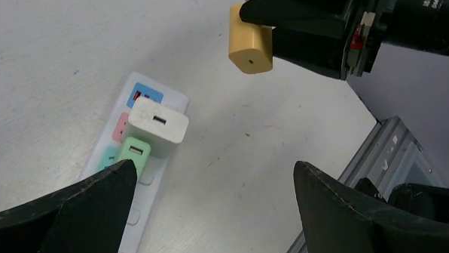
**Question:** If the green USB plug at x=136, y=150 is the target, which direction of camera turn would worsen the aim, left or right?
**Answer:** Right.

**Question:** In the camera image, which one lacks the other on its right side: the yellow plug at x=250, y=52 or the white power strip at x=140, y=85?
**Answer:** The yellow plug.

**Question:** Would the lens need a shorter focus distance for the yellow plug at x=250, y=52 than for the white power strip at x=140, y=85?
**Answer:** Yes.

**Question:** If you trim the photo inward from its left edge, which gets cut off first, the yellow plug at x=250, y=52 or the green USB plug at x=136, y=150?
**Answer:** The green USB plug.

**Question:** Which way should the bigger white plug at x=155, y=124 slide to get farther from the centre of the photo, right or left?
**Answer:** Left.

